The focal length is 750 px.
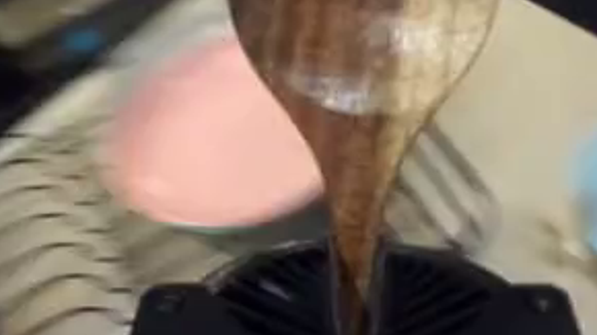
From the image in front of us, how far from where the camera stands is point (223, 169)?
1.658 ft

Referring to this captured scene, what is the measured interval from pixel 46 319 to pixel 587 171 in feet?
1.212

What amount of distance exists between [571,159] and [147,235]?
1.006 feet

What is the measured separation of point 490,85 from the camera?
56.9 cm

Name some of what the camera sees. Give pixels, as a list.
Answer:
- spoon (365, 13)

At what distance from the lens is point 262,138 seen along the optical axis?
1.685 ft

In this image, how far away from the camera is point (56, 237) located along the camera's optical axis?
566 mm

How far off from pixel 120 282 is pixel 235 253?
0.083m

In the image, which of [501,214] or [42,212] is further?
[42,212]

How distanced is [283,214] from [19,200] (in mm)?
252

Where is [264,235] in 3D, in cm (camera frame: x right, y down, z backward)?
(-2.3, 4.8, -52.8)

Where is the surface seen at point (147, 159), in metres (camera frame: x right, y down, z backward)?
(-0.101, -0.005, -0.515)

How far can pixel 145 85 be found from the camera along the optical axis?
1.760ft

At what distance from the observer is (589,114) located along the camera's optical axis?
536 mm

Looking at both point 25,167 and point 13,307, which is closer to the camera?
point 13,307

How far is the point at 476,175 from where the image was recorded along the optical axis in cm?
52.5

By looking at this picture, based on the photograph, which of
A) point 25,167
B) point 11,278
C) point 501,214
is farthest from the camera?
point 25,167

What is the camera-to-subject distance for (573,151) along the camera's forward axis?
52.1 cm
